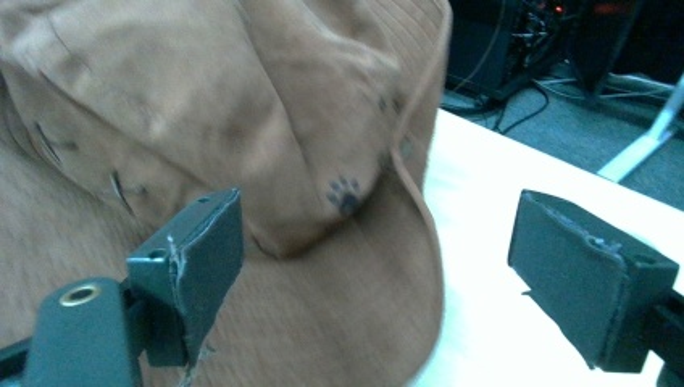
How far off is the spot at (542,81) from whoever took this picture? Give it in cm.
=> 176.2 cm.
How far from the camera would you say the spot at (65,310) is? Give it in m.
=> 0.058 m.
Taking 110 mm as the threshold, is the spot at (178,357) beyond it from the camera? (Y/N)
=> N.
